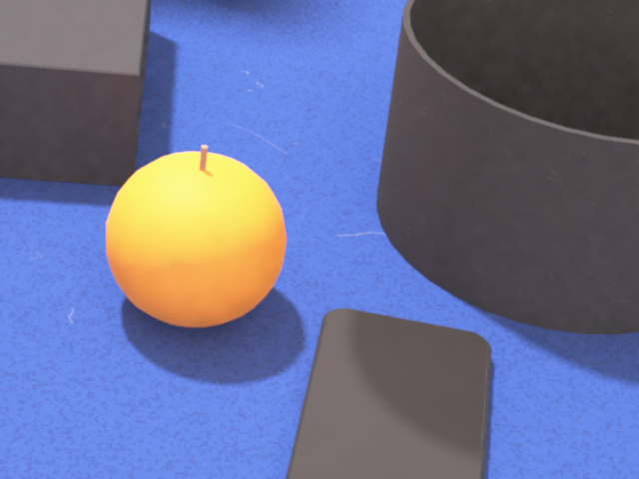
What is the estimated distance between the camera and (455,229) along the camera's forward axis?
1.855 feet

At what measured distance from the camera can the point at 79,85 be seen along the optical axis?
58.7 cm

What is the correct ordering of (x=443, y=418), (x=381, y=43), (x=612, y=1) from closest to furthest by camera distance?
(x=443, y=418), (x=612, y=1), (x=381, y=43)

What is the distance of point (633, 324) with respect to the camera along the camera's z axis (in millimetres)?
573

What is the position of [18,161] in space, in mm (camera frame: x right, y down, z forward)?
(-135, -35, 608)

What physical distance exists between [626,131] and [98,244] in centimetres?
27.7

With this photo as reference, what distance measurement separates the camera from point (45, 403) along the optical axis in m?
0.496

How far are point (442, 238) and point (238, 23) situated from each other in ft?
0.829

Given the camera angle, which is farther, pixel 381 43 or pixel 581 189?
pixel 381 43

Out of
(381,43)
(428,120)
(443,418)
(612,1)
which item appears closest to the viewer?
(443,418)

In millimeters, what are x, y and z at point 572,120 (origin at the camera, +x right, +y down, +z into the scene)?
(130, -61, 695)

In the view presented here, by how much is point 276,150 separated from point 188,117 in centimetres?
5.0

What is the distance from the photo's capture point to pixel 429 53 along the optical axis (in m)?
0.643

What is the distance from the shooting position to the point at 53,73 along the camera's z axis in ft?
1.913

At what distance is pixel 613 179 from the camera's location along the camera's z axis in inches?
20.66

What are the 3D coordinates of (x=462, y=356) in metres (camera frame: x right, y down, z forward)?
(0.057, 0.046, 0.535)

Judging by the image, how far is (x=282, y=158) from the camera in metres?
0.657

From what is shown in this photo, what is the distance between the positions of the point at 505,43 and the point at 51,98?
0.226m

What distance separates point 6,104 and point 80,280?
0.298ft

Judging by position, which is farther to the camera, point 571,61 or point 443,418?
point 571,61

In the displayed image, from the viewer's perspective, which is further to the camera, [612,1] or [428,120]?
[612,1]

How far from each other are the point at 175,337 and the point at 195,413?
4.4 cm

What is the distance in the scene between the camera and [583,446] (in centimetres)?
51.3
